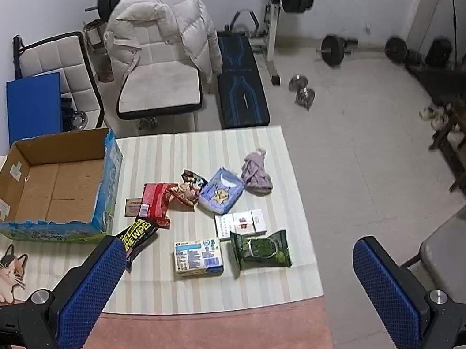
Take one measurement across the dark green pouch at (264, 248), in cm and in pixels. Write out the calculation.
Physical size ~ 11.4 cm
Endpoints: (233, 251), (288, 247)
Size in the image = sqrt((288 - 233)**2 + (251 - 247)**2) = 55 px
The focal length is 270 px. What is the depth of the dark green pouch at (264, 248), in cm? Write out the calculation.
Depth = focal length * physical size / size in the image = 270 * 11.4 / 55 = 56.0 cm
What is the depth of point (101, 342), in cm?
40.0
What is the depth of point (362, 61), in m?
2.239
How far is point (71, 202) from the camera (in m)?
0.574
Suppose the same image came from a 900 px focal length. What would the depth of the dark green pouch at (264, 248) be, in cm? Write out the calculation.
Depth = focal length * physical size / size in the image = 900 * 11.4 / 55 = 186.5 cm
